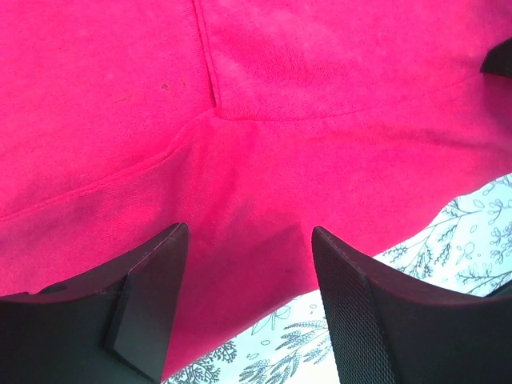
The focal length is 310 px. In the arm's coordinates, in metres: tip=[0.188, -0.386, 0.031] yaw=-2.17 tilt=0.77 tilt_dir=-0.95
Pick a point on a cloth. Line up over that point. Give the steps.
Cloth: pixel (254, 122)
Going straight down, the gripper lands at: (242, 229)
Offset right in the image ≈ 0.006 m
Offset up in the image ≈ 0.051 m
Image right, in the arm's axes = (cos(yaw), sin(yaw)) = (cos(-2.17), sin(-2.17)) = (-0.564, -0.826)
Image up, in the arm's axes = (-sin(yaw), cos(yaw)) = (0.826, -0.564)
Move = offset right × image right + offset up × image up = 0.006 × (-0.564, -0.826) + 0.051 × (0.826, -0.564) = (0.039, -0.034) m
Goal = tip + move = (0.188, -0.386) + (0.039, -0.034) = (0.227, -0.420) m
Distance to move = √(0.039² + (-0.034)²) = 0.052 m
Lined up already (within 0.02 m)? 0.052 ≥ 0.02, so no
